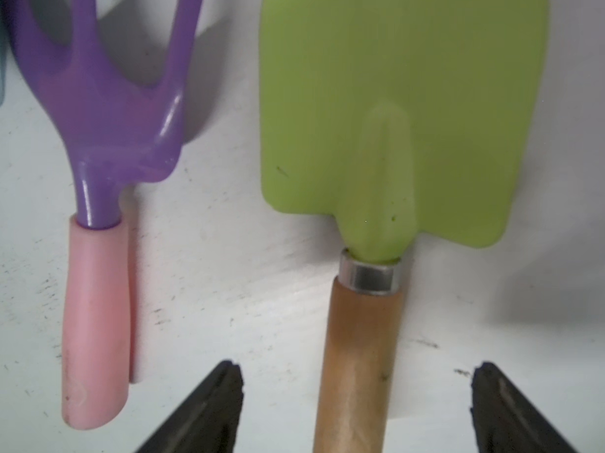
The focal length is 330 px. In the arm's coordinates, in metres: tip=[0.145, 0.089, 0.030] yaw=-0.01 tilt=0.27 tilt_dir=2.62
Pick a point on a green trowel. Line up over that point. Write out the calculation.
Green trowel: pixel (404, 13)
Spot straight below the gripper: (357, 360)
Offset right in the picture ≈ 0.007 m
Offset up in the picture ≈ 0.091 m
Picture right, in the arm's axes = (cos(yaw), sin(yaw)) = (cos(-0.01), sin(-0.01)) = (1.000, -0.010)
Picture up, in the arm's axes = (-sin(yaw), cos(yaw)) = (0.010, 1.000)
Move = offset right × picture right + offset up × picture up = 0.007 × (1.000, -0.010) + 0.091 × (0.010, 1.000) = (0.008, 0.091) m
Target = tip + move = (0.145, 0.089) + (0.008, 0.091) = (0.153, 0.180) m
Length of the move = √(0.008² + 0.091²) = 0.091 m
Lined up already (within 0.02 m)? 0.091 ≥ 0.02, so no
